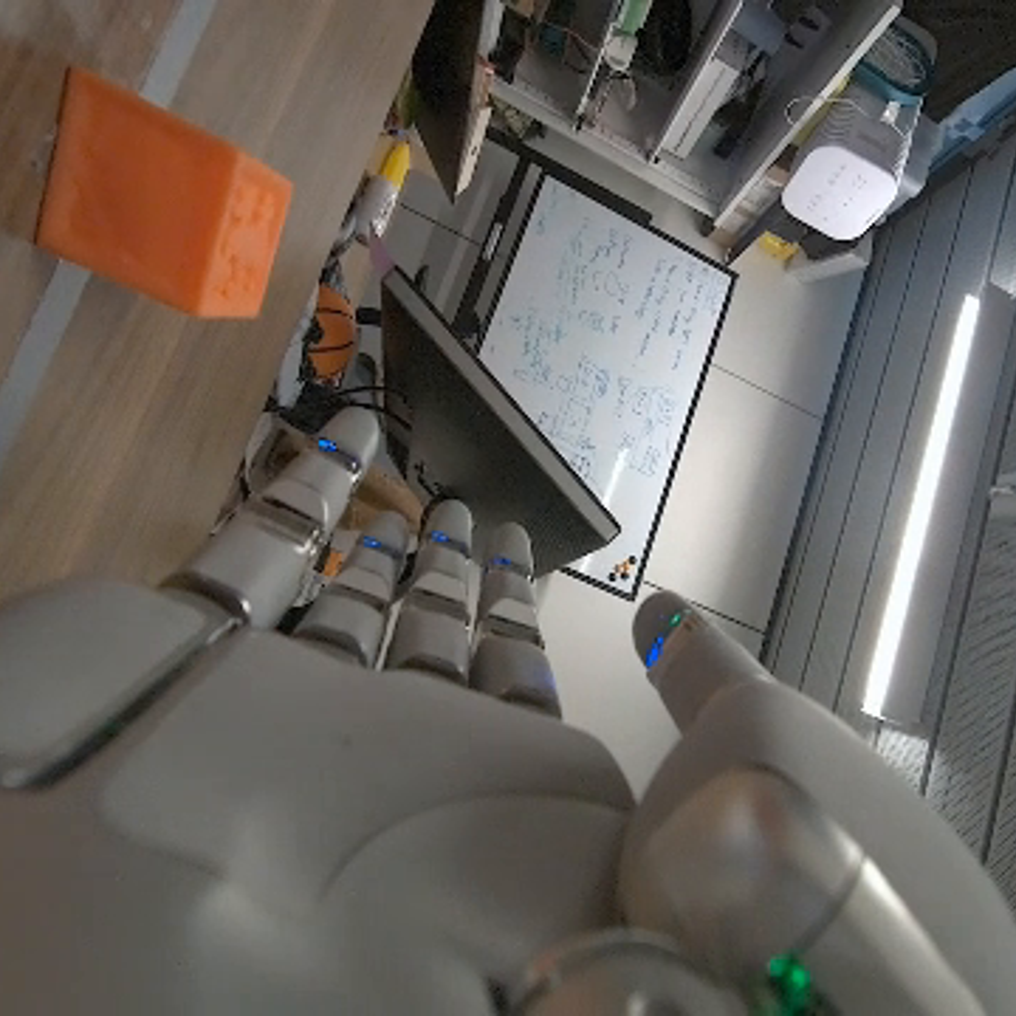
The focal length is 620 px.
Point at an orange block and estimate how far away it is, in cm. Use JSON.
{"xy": [162, 207], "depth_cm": 20.9}
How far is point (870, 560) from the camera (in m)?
2.034
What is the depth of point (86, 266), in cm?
21.4
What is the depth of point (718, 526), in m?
2.451
